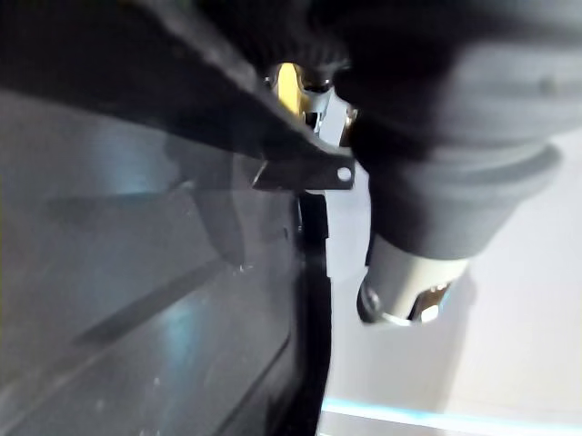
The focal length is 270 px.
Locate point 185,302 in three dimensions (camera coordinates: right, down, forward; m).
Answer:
(-0.060, 0.040, 0.146)

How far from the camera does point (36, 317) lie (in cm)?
8.8

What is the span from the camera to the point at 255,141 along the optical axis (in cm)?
9.0

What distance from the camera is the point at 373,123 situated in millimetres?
73

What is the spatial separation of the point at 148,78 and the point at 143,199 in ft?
0.149

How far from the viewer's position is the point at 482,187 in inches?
2.83

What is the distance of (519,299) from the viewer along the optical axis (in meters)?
0.561

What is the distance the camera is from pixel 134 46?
0.135ft

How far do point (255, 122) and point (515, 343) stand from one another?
745 mm

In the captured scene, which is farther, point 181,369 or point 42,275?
point 181,369

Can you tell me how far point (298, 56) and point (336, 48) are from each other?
0.011 meters

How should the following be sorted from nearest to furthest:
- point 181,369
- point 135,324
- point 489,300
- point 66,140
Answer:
point 66,140 < point 135,324 < point 181,369 < point 489,300

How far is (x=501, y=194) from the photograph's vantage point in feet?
0.244

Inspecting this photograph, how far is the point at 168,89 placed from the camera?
55mm

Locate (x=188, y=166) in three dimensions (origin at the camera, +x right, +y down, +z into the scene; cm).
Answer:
(-3.7, -2.0, 9.2)

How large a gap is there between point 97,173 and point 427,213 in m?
0.097

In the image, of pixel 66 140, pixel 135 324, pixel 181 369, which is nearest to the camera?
pixel 66 140

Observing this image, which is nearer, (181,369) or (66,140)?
(66,140)

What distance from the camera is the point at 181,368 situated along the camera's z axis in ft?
0.482

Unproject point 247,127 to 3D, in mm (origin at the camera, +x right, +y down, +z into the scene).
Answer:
(-14, -27, 76)

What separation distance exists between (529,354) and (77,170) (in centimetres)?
80.0
